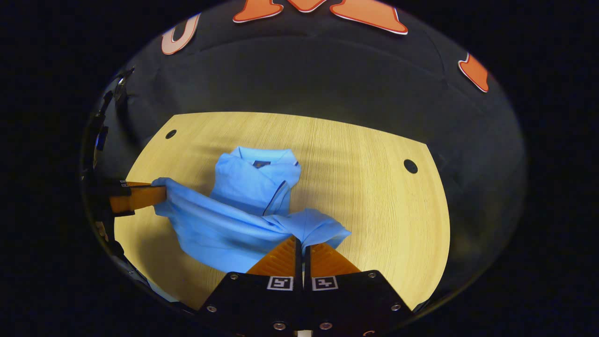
The camera sees the spot at pixel x=295, y=60 at a depth of 25.6 cm.
From the viewpoint of this photo, the spot at pixel x=274, y=67 is 28.0 cm away.
From the viewpoint of this photo, the spot at pixel x=302, y=72 is 29.1 cm away.
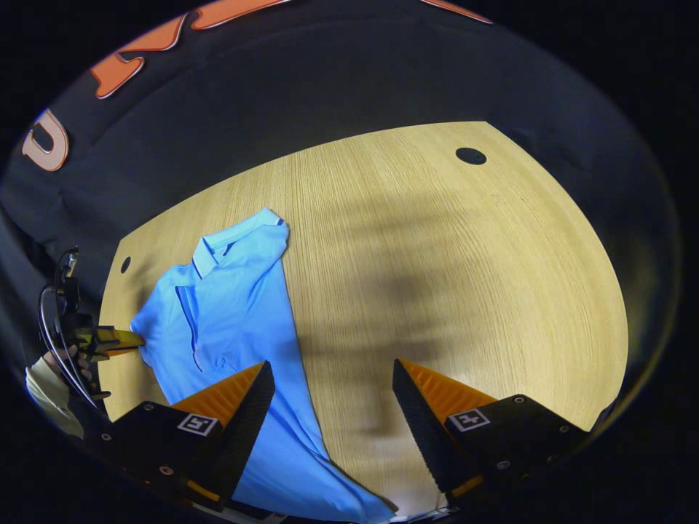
The camera sees the spot at pixel x=164, y=235 at a depth of 42.2 cm.
From the viewpoint of this photo, the spot at pixel x=274, y=304 is 27.0 cm away.
From the viewpoint of this photo, the spot at pixel x=414, y=425 is 8.9 cm away.
